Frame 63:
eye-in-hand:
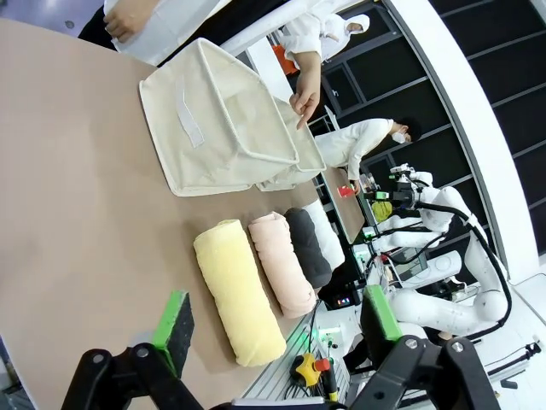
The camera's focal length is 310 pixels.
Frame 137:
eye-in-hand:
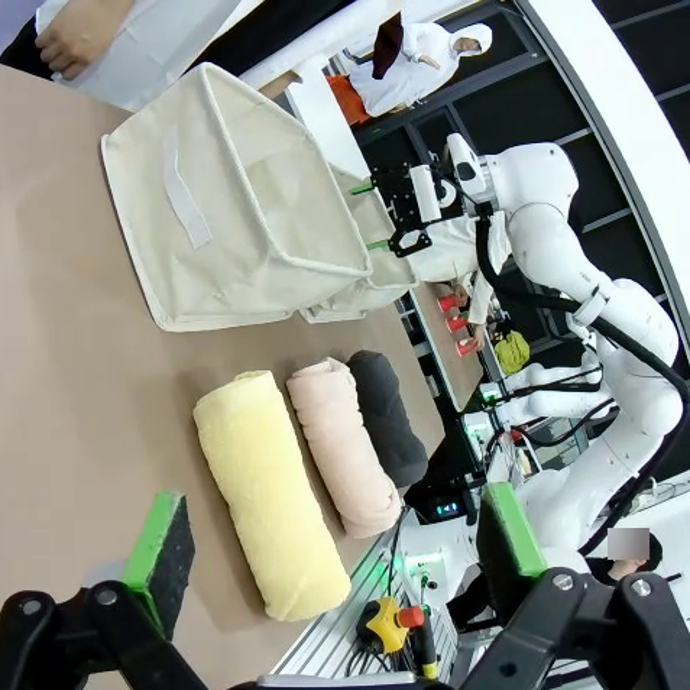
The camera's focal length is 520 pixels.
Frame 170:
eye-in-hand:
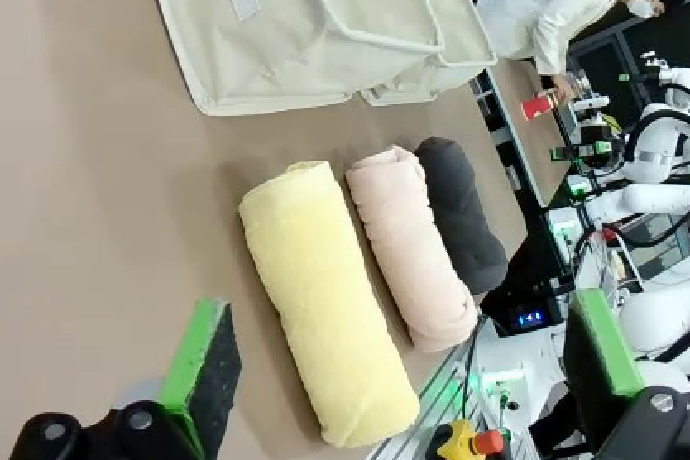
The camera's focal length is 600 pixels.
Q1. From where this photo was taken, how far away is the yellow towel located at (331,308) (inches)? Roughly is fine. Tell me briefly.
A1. 17 inches, roughly.

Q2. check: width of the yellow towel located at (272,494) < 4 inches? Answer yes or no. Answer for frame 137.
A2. yes

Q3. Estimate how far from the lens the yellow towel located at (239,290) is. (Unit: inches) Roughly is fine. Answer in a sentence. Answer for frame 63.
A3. It's roughly 17 inches from the lens.

